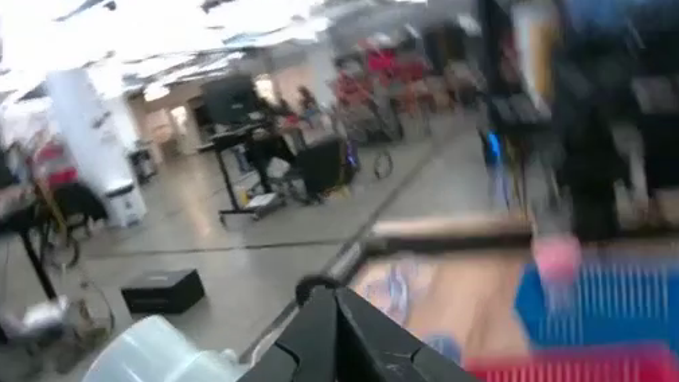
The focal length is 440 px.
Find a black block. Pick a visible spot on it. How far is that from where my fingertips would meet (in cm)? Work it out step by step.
Where the fingertips would meet: pixel (337, 306), depth ≈ 11.0 cm
Black block: pixel (163, 292), depth ≈ 301.9 cm
Forward = object depth − fingertip depth = 301.9 − 11.0 = 290.9 cm
Right of the fingertips ≈ -93.7 cm
Down from the fingertips ≈ 41.5 cm
Distance = √(forward² + right² + down²) = √(290.9² + (-93.7)² + 41.5²) = 308.4 cm
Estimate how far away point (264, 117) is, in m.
4.358
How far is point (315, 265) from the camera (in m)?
3.078
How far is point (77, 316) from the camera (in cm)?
323.5
